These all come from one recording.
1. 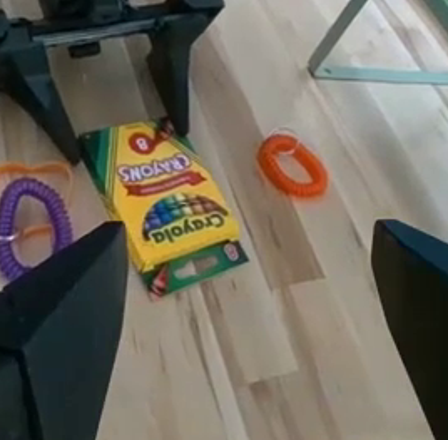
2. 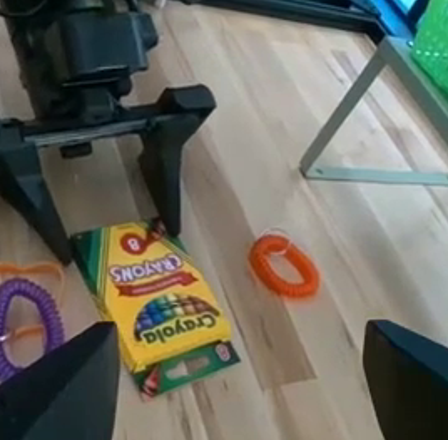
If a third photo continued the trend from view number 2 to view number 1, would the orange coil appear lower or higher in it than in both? higher
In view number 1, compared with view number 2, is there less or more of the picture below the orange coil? more
